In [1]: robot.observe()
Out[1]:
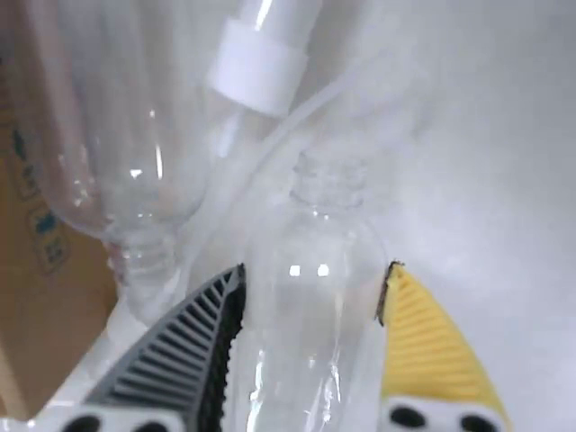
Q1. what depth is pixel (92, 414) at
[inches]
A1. approx. 2.9 in

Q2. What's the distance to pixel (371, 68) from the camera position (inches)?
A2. approx. 4.5 in

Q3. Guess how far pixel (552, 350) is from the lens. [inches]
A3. approx. 5.7 in

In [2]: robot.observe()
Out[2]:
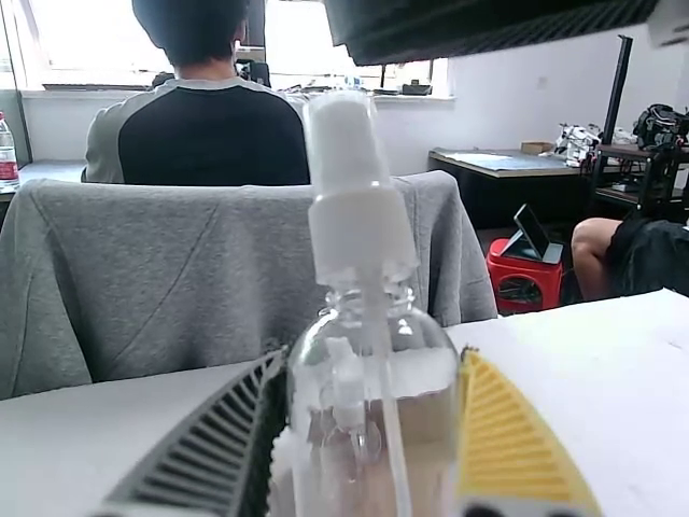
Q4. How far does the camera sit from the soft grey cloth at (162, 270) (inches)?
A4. approx. 18.5 in

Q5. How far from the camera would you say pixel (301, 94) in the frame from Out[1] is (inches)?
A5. approx. 4.7 in

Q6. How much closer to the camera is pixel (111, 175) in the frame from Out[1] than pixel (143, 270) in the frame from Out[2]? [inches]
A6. 13.5 in

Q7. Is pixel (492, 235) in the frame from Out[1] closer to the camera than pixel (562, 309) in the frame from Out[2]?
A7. yes

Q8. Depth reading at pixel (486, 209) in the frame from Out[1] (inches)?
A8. approx. 5.0 in

